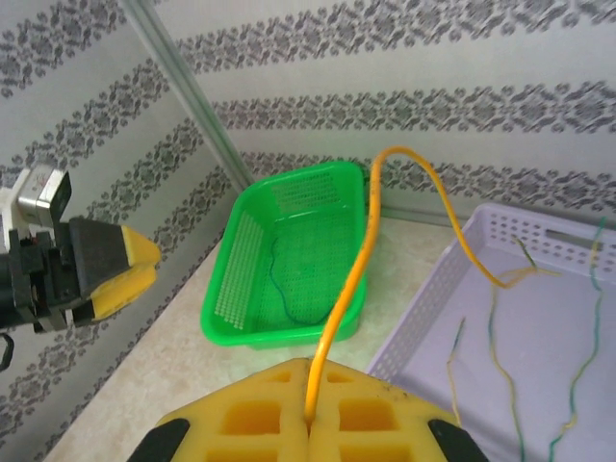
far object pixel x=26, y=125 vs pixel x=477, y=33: pixel x=26, y=125
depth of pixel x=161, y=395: 64 cm
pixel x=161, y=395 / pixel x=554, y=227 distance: 66 cm
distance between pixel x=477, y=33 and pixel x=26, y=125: 67 cm
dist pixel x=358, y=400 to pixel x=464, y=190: 64 cm
